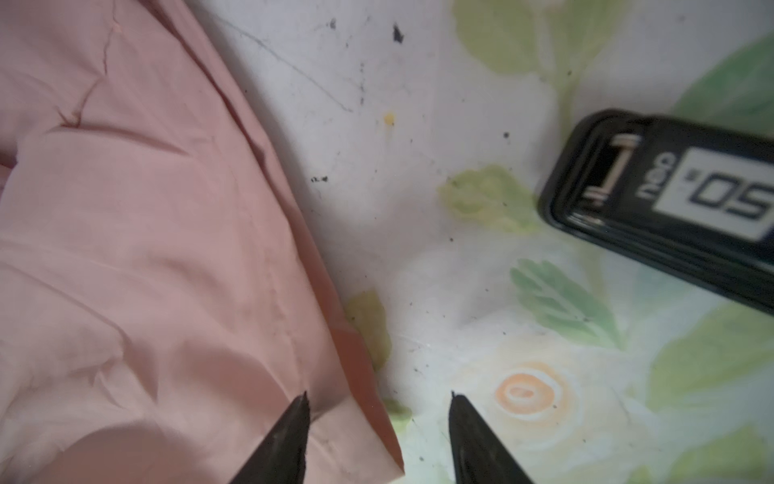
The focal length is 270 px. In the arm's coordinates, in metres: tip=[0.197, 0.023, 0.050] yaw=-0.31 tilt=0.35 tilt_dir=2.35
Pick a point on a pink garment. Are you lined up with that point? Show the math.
Pink garment: pixel (173, 321)
Where the gripper would land: (403, 338)
Gap right in the picture ≈ -0.130 m
Gap up in the picture ≈ -0.003 m
Picture right, in the arm's axes = (cos(yaw), sin(yaw)) = (cos(-0.31), sin(-0.31)) = (0.952, -0.305)
Picture up, in the arm's axes = (-sin(yaw), cos(yaw)) = (0.305, 0.952)
Move = gap right × picture right + gap up × picture up = -0.130 × (0.952, -0.305) + (-0.003) × (0.305, 0.952) = (-0.125, 0.037) m
Goal = tip + move = (0.197, 0.023) + (-0.125, 0.037) = (0.072, 0.060) m
Length of the move = √((-0.125)² + 0.037²) = 0.130 m
Lined up (within 0.02 m)? 0.130 ≥ 0.02, so no
